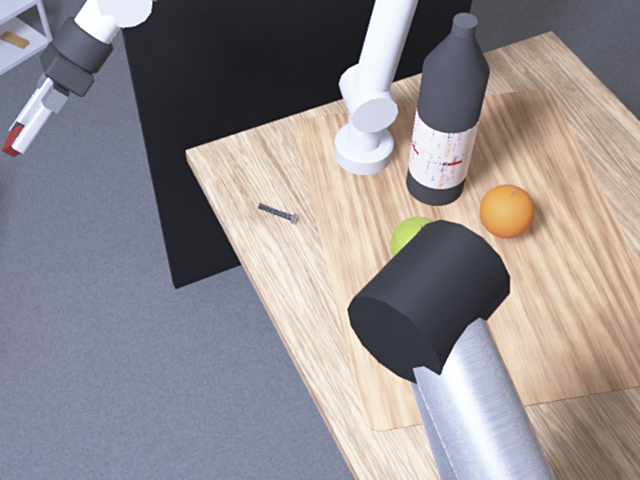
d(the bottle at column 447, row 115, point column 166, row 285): 1.11 metres
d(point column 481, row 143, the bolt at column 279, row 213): 0.35 metres
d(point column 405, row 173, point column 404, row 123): 0.11 metres
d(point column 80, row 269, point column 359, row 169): 1.03 metres
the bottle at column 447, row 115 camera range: 1.17 metres
